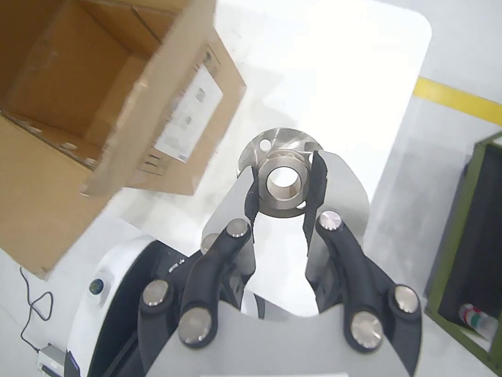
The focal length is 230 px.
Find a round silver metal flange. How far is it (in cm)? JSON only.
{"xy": [276, 151], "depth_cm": 12.5}
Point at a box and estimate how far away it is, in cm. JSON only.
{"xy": [93, 69], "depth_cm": 43.7}
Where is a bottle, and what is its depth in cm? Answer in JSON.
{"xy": [487, 325], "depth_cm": 62.0}
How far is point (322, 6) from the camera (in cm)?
45.7
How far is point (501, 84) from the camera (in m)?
1.004
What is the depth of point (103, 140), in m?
0.473
